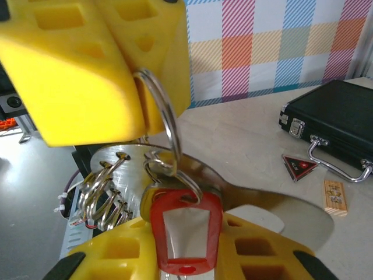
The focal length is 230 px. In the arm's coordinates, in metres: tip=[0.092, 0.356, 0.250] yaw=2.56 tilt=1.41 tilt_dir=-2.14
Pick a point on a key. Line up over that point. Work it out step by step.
Key: pixel (181, 230)
Spot straight below the gripper: (187, 227)
Gap right in the image: about -0.001 m
Gap up in the image: about -0.009 m
Image right, in the arm's axes = (cos(yaw), sin(yaw)) = (cos(2.56), sin(2.56)) = (-0.836, 0.549)
Image up, in the arm's axes = (-sin(yaw), cos(yaw)) = (-0.549, -0.836)
Move = gap right * image right + gap up * image up = -0.001 * (-0.836, 0.549) + (-0.009) * (-0.549, -0.836) = (0.006, 0.007) m
Goal = tip + move = (0.092, 0.356) + (0.006, 0.007) = (0.098, 0.363) m
Distance to move = sqrt(0.006^2 + 0.007^2) = 0.009 m
Already lined up (within 0.02 m)? 0.009 < 0.02, so yes
